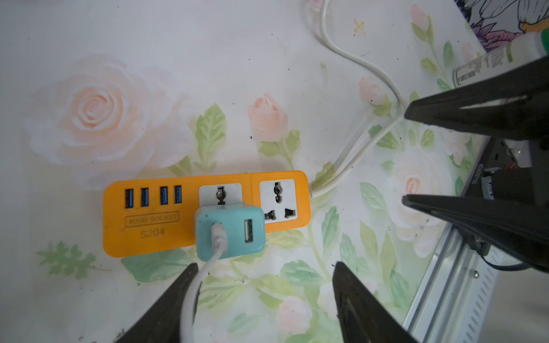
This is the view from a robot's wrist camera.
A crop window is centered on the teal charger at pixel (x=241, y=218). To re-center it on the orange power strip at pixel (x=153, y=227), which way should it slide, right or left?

Left

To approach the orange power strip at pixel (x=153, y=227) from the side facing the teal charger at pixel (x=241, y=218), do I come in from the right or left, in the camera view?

Right

